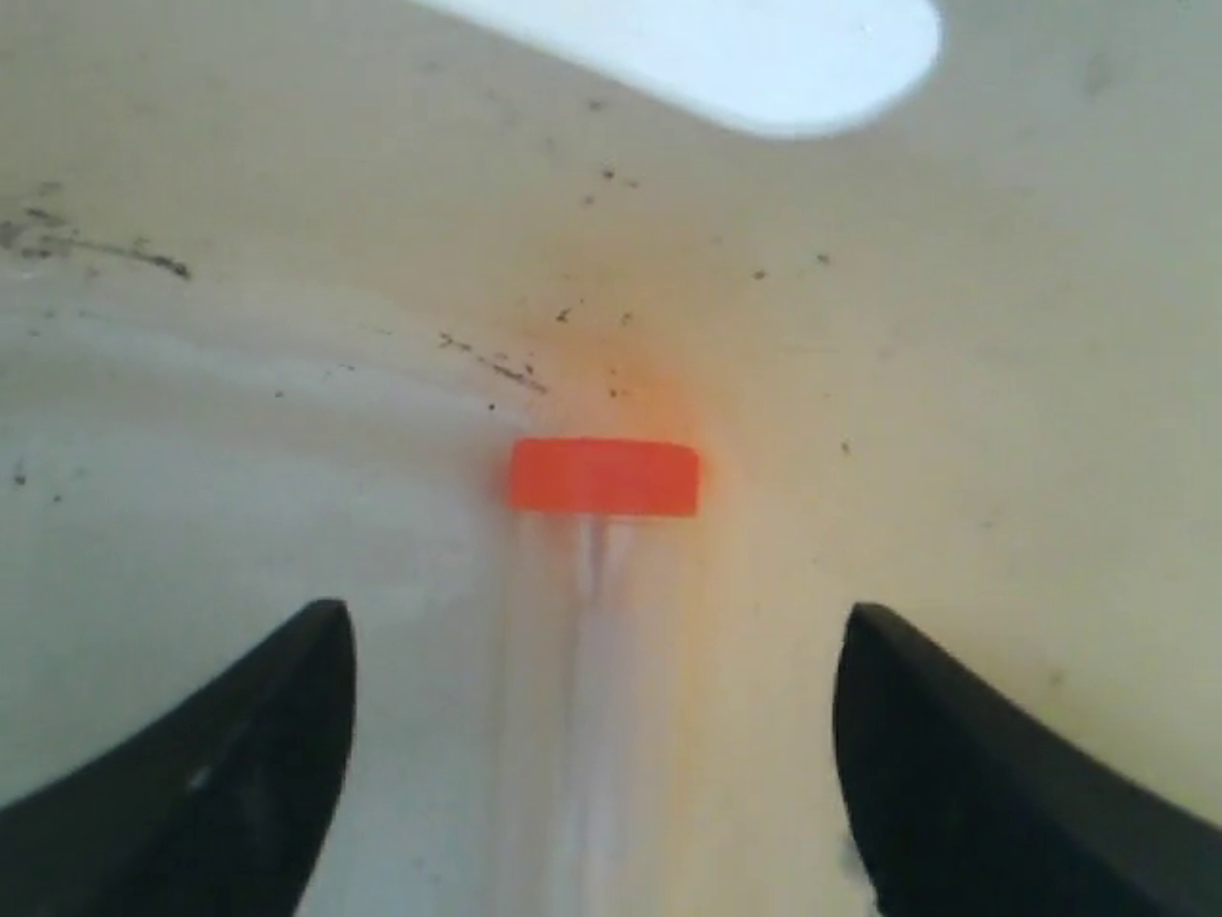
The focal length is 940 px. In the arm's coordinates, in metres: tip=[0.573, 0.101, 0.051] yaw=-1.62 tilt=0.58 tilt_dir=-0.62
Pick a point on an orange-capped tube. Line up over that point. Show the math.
Orange-capped tube: at (596, 562)
Where the gripper would land: (506, 630)
Error right in the picture ≈ 0.016 m
Error up in the picture ≈ 0.012 m
Picture right, in the arm's axes = (cos(yaw), sin(yaw)) = (cos(-1.62), sin(-1.62)) = (-0.049, -0.999)
Picture up, in the arm's axes = (-sin(yaw), cos(yaw)) = (0.999, -0.049)
Move = error right · picture right + error up · picture up = 0.016 · (-0.049, -0.999) + 0.012 · (0.999, -0.049) = (0.011, -0.017) m
New position = tip + move = (0.573, 0.101) + (0.011, -0.017) = (0.584, 0.084) m
Distance to move = √(0.011² + (-0.017)²) = 0.02025 m
Lined up already (within 0.02 m)? 0.02025 ≥ 0.02, so no
